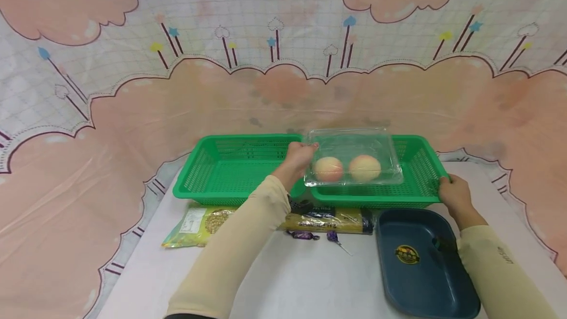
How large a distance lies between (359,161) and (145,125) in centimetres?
56.5

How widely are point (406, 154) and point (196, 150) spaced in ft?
2.147

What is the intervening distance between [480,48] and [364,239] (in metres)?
0.534

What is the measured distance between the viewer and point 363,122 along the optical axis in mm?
682

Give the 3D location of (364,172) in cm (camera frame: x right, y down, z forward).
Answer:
(19.1, 3.2, 52.8)

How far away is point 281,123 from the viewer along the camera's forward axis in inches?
28.23

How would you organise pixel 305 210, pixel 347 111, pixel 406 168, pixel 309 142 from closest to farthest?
1. pixel 305 210
2. pixel 309 142
3. pixel 347 111
4. pixel 406 168

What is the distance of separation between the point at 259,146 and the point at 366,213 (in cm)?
40.7

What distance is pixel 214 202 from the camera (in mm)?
663

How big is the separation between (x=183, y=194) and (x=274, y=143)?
0.322 meters

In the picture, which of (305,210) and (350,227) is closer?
(305,210)

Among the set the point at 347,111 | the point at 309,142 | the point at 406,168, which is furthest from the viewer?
the point at 406,168

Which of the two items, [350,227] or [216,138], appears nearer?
[350,227]

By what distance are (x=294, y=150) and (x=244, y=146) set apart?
32.6 centimetres

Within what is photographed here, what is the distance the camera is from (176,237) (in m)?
0.597

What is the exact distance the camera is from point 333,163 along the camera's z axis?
557mm

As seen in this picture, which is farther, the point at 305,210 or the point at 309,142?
the point at 309,142

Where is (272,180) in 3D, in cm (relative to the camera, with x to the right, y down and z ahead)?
(-2.0, 4.4, 43.1)

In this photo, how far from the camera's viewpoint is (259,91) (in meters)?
0.623

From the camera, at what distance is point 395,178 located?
51.5 cm

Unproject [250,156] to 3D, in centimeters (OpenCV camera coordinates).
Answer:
(-11.4, -1.0, 81.2)

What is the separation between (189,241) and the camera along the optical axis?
59.0 cm

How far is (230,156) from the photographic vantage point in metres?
0.814
